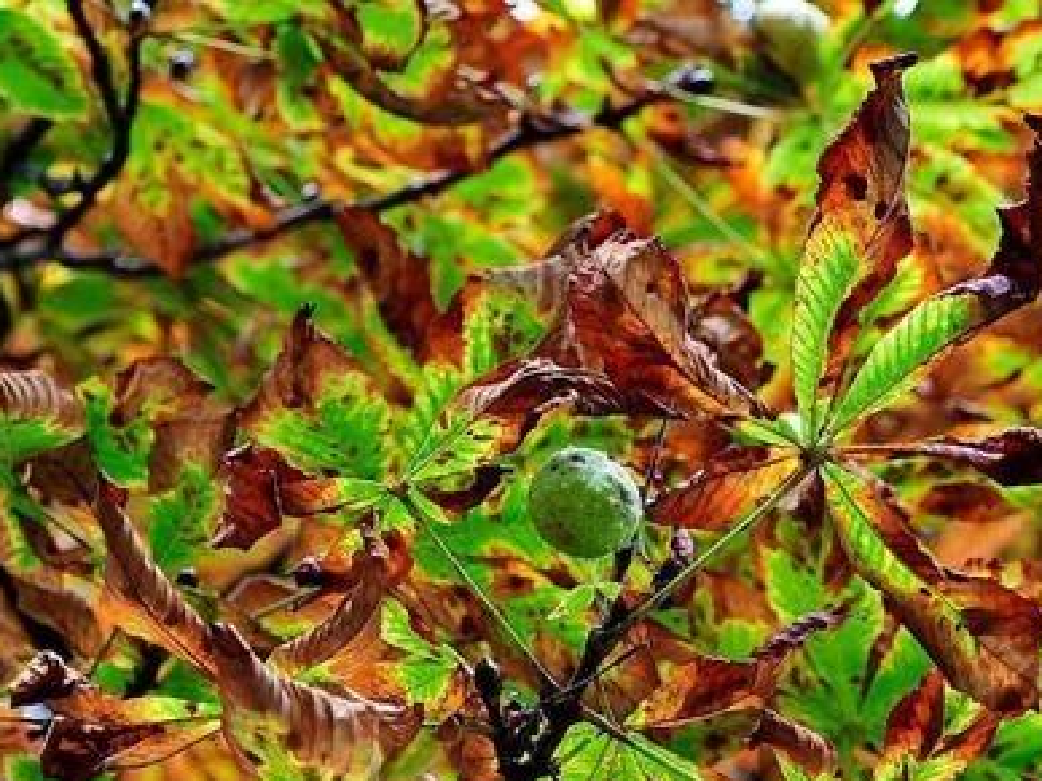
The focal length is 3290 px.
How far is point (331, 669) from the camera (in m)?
1.174
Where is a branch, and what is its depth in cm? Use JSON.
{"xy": [320, 205], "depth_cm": 189.4}
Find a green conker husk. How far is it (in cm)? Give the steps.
Position in the image: (584, 503)
Edges: (533, 479), (637, 527)
Apparent size = sqrt((637 - 533)**2 + (527 - 479)**2) = 115 px
Actual size ~ 4.1 cm
Depth = focal length * actual size / apparent size = 3290 * 4.1 / 115 = 117.3 cm
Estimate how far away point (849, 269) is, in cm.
121.1
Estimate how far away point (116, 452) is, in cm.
143.1
